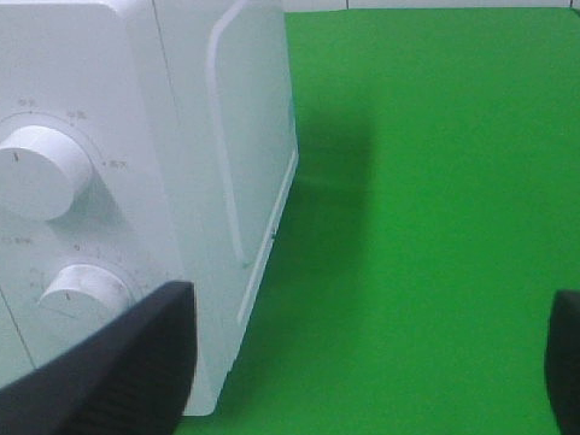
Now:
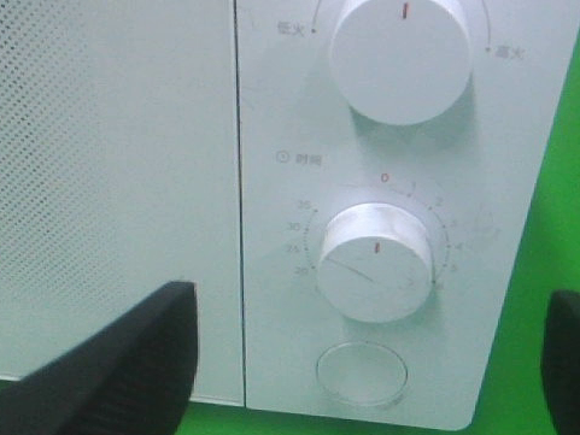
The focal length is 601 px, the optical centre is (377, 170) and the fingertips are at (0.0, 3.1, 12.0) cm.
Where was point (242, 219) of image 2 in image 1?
out of view
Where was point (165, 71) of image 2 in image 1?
out of view
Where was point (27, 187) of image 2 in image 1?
out of view
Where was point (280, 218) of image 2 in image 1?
[22, 280]
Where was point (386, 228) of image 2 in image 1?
[74, 282]
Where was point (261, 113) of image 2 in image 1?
out of view
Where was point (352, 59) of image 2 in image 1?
out of view
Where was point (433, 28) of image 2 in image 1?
[35, 164]
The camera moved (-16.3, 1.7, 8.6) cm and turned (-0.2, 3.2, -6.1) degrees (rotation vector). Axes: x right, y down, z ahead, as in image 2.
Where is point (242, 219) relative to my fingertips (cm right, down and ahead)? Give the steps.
In image 1: out of view, so can't triangulate
Depth ≈ 20.5 cm
Right of the camera = (x − centre x) × depth ÷ focal length = (242 − 377) × 20.5 ÷ 601 = -4.6 cm
Down from the camera = (y − centre y) × depth ÷ focal length = (219 − 170) × 20.5 ÷ 601 = 1.7 cm
From the fingertips = (right, down, depth) − fingertips = (-4.6, 1.7, 20.5) − (0.0, 3.1, 12.0) = (-4.6, -1.4, 8.5) cm
Is that point where the fingertips would close? no
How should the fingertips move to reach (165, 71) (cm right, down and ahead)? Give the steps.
In image 1: out of view, so can't triangulate
Depth ≈ 18.0 cm
Right of the camera = (x − centre x) × depth ÷ focal length = (165 − 377) × 18.0 ÷ 601 = -6.3 cm
Down from the camera = (y − centre y) × depth ÷ focal length = (71 − 170) × 18.0 ÷ 601 = -3.0 cm
From the fingertips = (right, down, depth) − fingertips = (-6.3, -3.0, 18.0) − (0.0, 3.1, 12.0) = (-6.3, -6.1, 6.0) cm
Is that point where the fingertips would close? no
